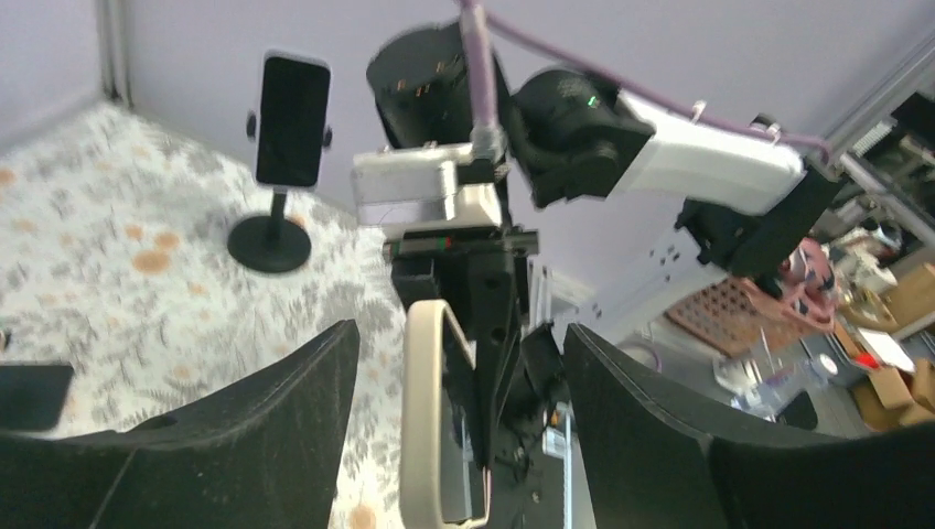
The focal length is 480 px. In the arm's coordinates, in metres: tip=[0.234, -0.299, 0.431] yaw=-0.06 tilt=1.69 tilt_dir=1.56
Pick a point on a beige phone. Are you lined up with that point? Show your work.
Beige phone: pixel (430, 319)
Where the gripper would land if lowered straight down: (449, 348)
Offset right in the picture ≈ -0.008 m
Offset up in the picture ≈ 0.009 m
Picture right, in the arm's axes = (cos(yaw), sin(yaw)) = (cos(-0.06), sin(-0.06)) = (0.998, -0.060)
Picture up, in the arm's axes = (-sin(yaw), cos(yaw)) = (0.060, 0.998)
Move = offset right × picture right + offset up × picture up = -0.008 × (0.998, -0.060) + 0.009 × (0.060, 0.998) = (-0.007, 0.009) m
New position = tip + move = (0.234, -0.299) + (-0.007, 0.009) = (0.227, -0.290) m
Distance to move = √((-0.007)² + 0.009²) = 0.011 m
Lined up (within 0.02 m)? 0.011 < 0.02, so yes
